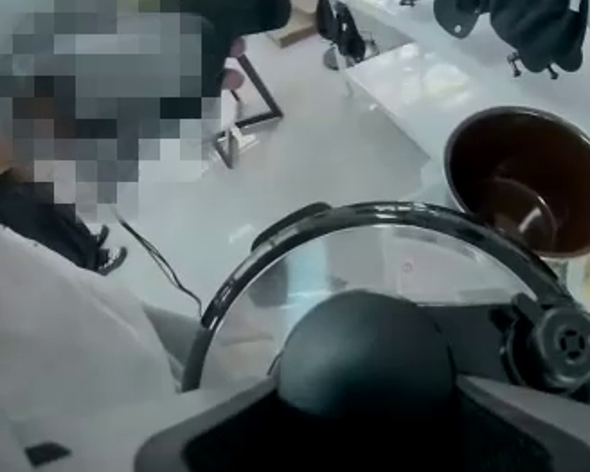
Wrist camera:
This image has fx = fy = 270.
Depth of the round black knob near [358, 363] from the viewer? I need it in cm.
around 8.8 cm
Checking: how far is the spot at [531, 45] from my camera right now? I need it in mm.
around 290 mm
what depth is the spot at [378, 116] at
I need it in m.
around 1.430 m
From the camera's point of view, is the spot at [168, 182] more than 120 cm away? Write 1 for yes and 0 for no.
1
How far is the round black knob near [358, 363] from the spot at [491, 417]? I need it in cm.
around 4.8 cm
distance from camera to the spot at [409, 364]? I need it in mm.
around 83 mm
